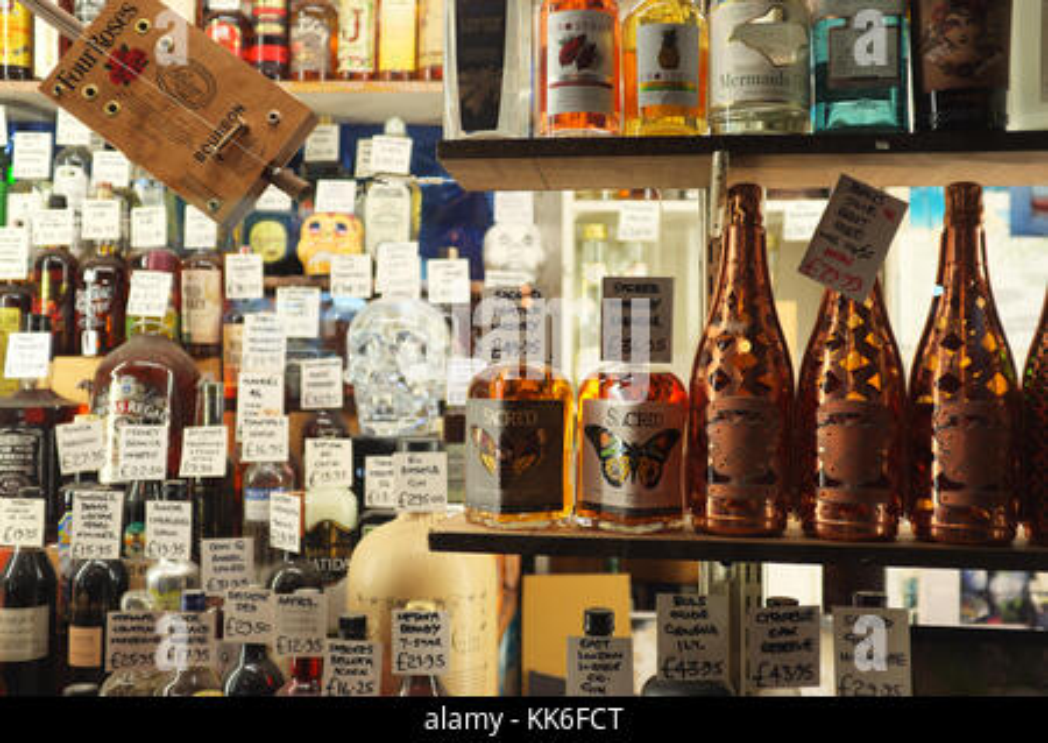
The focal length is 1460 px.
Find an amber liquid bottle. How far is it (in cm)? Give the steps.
Location: (965, 394)
Edges: (960, 185), (965, 543)
Span in the image = √((965 - 960)² + (543 - 185)²) = 358 px
Actual span ≈ 31.1 cm
Distance from the camera = focal length · actual span / span in the image = 1460 · 31.1 / 358 = 126.8 cm
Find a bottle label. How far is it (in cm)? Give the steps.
Location: (632, 457)
Edges: (620, 404), (641, 515)
Span in the image = √((641 - 620)² + (515 - 404)²) = 113 px
Actual span ≈ 9.9 cm
Distance from the camera = focal length · actual span / span in the image = 1460 · 9.9 / 113 = 127.9 cm
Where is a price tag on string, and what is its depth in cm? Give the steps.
Location: (853, 238)
Edges: (830, 287), (874, 189)
Span in the image = √((874 - 830)² + (287 - 189)²) = 107 px
Actual span ≈ 9.5 cm
Distance from the camera = focal length · actual span / span in the image = 1460 · 9.5 / 107 = 129.6 cm
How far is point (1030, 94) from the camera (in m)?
1.298
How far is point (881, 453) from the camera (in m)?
1.254
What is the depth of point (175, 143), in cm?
138.5
